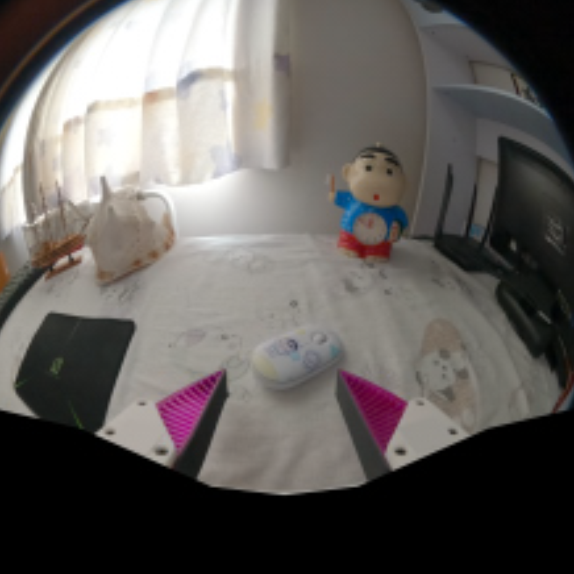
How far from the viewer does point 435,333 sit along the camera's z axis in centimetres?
28.0

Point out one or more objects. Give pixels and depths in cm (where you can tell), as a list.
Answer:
- black mouse mat (75, 367)
- cartoon doll (372, 206): 37.8 cm
- white computer mouse (296, 359): 22.3 cm
- white bag (127, 235): 33.3 cm
- pale patterned cloth (254, 283): 35.9 cm

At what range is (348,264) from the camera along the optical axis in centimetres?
41.9

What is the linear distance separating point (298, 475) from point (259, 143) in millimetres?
695

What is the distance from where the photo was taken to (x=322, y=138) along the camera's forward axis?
59.0 cm

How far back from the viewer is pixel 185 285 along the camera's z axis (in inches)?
13.60

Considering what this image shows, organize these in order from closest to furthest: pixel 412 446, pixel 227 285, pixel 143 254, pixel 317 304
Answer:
pixel 412 446 < pixel 317 304 < pixel 227 285 < pixel 143 254

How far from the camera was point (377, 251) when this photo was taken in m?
0.429

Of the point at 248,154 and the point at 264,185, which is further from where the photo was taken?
the point at 264,185

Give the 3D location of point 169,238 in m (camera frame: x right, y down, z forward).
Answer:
(-0.261, -0.109, 0.459)

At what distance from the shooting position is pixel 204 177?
0.504 metres

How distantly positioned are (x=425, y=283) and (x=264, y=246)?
1.077 ft

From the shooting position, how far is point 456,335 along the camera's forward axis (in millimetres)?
274

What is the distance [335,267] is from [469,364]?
28.6cm

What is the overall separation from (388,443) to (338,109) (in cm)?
76.7

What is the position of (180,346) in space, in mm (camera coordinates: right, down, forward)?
(-127, 71, 249)

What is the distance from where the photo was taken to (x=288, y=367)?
0.710 feet

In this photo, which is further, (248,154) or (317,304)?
(248,154)
